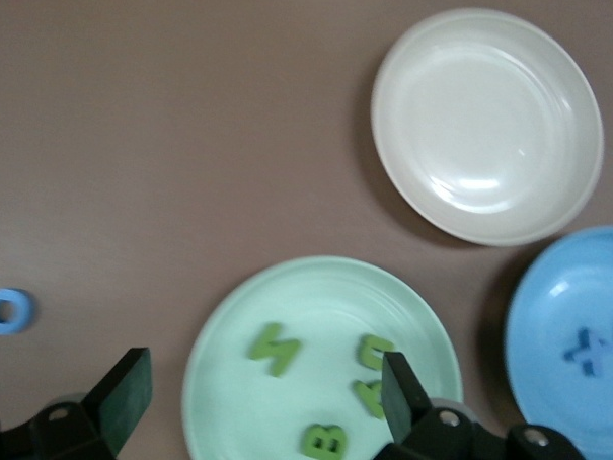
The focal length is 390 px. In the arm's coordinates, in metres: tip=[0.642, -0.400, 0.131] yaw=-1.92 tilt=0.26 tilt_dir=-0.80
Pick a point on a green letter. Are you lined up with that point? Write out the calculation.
Green letter: at (285, 349)
Spot straight below the gripper: (258, 331)
Offset right in the image: about 0.020 m
Offset up in the image: about -0.013 m
Image right, in the arm's axes = (cos(yaw), sin(yaw)) = (cos(-1.92), sin(-1.92)) = (-0.342, -0.940)
Image up, in the arm's axes = (-sin(yaw), cos(yaw)) = (0.940, -0.342)
Move = offset right * image right + offset up * image up = 0.020 * (-0.342, -0.940) + (-0.013) * (0.940, -0.342) = (-0.019, -0.014) m
Goal = tip + move = (0.642, -0.400) + (-0.019, -0.014) = (0.623, -0.414) m
Distance to move = sqrt((-0.019)^2 + (-0.014)^2) = 0.024 m
Lined up (within 0.02 m)? 0.024 >= 0.02, so no
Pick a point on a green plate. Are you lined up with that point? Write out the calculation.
Green plate: at (244, 413)
Spot straight below the gripper: (258, 331)
Offset right in the image: about -0.011 m
Offset up in the image: about -0.058 m
Image right, in the arm's axes = (cos(yaw), sin(yaw)) = (cos(-1.92), sin(-1.92)) = (-0.342, -0.940)
Image up, in the arm's axes = (-sin(yaw), cos(yaw)) = (0.940, -0.342)
Move = offset right * image right + offset up * image up = -0.011 * (-0.342, -0.940) + (-0.058) * (0.940, -0.342) = (-0.051, 0.030) m
Goal = tip + move = (0.642, -0.400) + (-0.051, 0.030) = (0.591, -0.370) m
Distance to move = sqrt((-0.051)^2 + 0.030^2) = 0.059 m
Lined up (within 0.02 m)? 0.059 >= 0.02, so no
